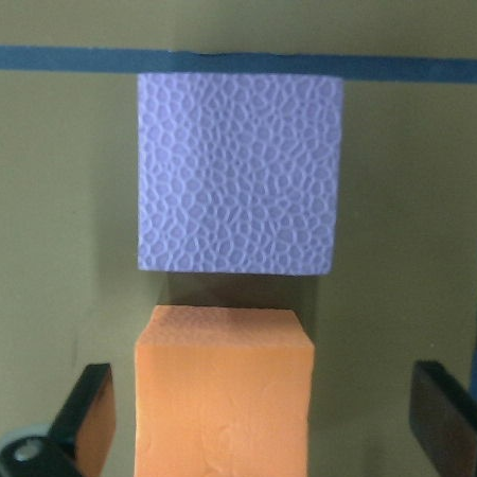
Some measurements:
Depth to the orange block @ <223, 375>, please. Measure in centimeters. about 16.1cm
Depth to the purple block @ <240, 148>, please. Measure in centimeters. about 14.6cm
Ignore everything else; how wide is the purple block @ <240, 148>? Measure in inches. about 2.3in
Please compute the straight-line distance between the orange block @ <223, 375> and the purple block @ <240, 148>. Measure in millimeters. about 72mm
